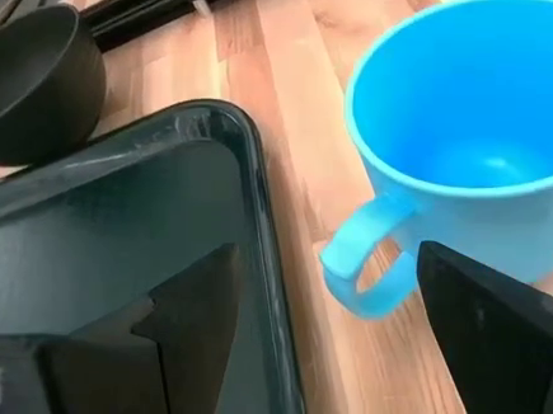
sideways and vertical correction to aim the gripper at the cup at 500,95?
(A) left by 0.077 m, down by 0.033 m
(B) left by 0.077 m, up by 0.033 m
(C) right by 0.077 m, up by 0.033 m
(D) right by 0.077 m, down by 0.033 m
C
How far across, left or right, is the dark bowl at 40,100 from the jaws?
(A) right by 0.183 m
(B) left by 0.183 m
B
Is the cup at 500,95 still farther away than 0.043 m along the line the tool tip is pointing?
(A) Yes
(B) No
A
